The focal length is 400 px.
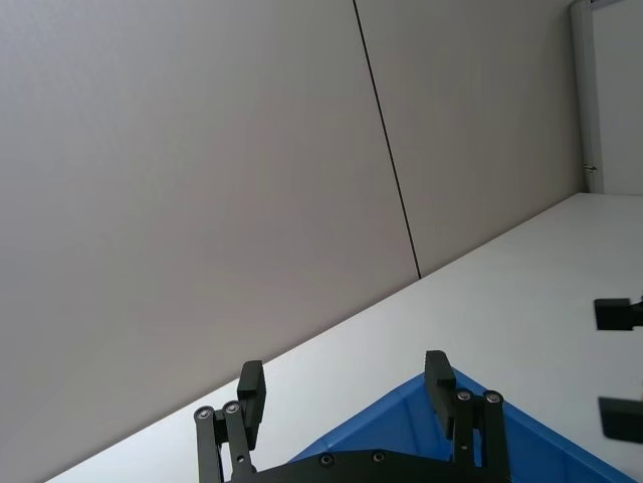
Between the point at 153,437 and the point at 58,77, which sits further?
the point at 153,437

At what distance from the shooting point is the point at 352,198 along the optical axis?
1.866ft

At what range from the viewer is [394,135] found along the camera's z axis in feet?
1.922

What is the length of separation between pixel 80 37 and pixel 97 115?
0.252ft

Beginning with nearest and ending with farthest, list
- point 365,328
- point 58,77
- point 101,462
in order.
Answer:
point 58,77 → point 101,462 → point 365,328

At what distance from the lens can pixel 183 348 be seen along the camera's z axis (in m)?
0.483

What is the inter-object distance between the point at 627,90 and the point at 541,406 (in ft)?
1.917

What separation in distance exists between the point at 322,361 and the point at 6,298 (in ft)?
1.162

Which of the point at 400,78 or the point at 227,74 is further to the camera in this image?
the point at 400,78

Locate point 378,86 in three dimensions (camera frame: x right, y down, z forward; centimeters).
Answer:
(7.8, -21.2, 56.2)

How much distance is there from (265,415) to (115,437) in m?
0.182

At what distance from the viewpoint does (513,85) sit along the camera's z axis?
66.9 centimetres

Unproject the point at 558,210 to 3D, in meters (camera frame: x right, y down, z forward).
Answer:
(0.449, -0.047, 0.751)

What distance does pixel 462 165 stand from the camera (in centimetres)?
65.2

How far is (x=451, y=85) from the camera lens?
615 mm

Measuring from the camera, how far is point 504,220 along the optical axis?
72.1cm

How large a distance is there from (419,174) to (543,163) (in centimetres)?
29.1

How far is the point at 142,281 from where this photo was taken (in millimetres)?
449

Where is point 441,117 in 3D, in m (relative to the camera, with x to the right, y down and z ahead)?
(0.185, -0.185, 0.617)

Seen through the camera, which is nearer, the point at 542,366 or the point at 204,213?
the point at 542,366

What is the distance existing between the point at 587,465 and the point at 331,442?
6.52 inches

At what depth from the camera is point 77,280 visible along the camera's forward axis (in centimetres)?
41.9

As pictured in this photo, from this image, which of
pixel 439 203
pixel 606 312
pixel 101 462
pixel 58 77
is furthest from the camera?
pixel 439 203
